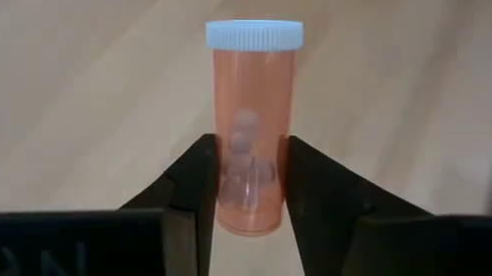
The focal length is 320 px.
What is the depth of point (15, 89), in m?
0.261
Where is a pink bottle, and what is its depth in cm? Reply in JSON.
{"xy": [251, 126], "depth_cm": 9.2}
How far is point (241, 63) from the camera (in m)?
0.088
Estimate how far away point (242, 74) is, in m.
0.088
